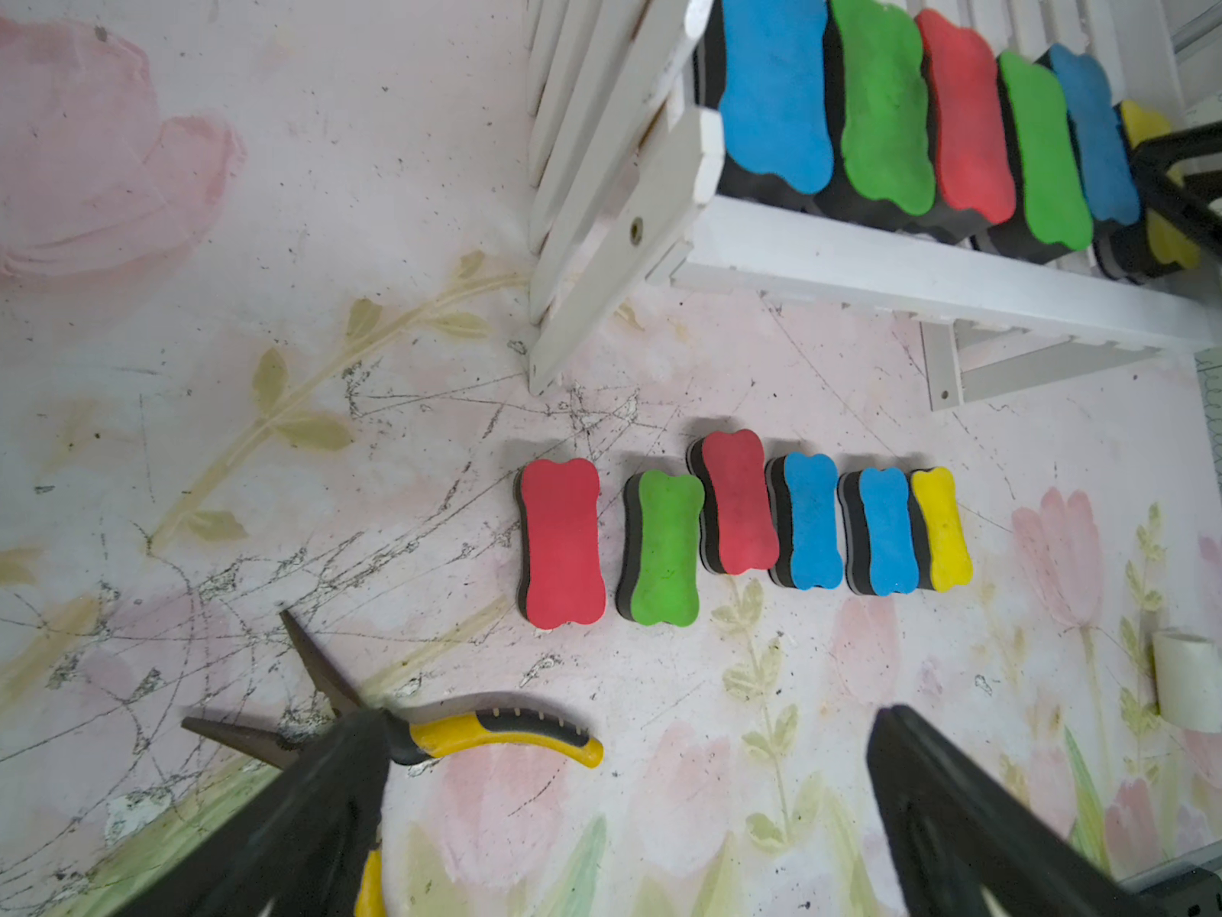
With the gripper opened to 5 cm, will the red bone-shaped whiteboard eraser at (564,594) fit between the fingers? Reply YES or NO.

YES

Can you tell how far the yellow eraser at (952,568) is from the camera? Round it. Tell me briefly.

Roughly 32 cm.

